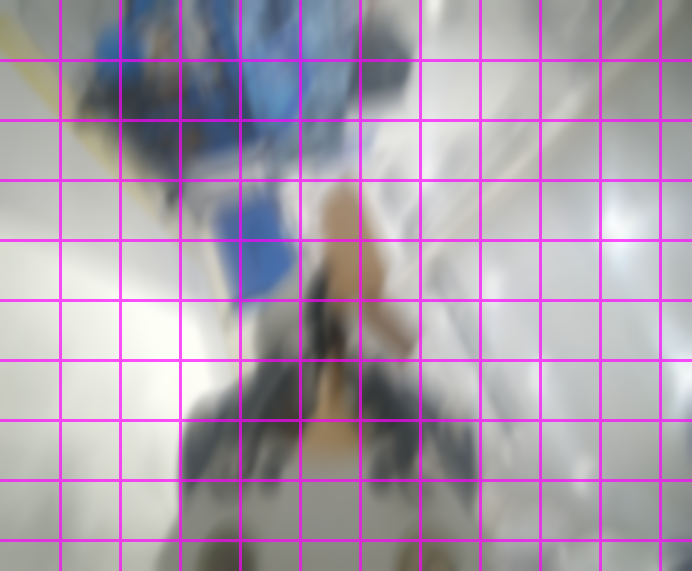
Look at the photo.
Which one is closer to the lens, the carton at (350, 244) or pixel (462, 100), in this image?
the carton at (350, 244)
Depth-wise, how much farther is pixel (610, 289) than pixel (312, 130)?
approximately 0.97m
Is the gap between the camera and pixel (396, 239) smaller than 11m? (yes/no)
yes
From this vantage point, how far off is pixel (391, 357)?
approximately 0.09m
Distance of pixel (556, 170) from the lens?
approximately 3.62m
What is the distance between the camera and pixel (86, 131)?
approximately 1.38m
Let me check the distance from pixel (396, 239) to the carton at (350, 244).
approximately 6.08m
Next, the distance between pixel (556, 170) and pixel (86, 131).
approximately 5.32m
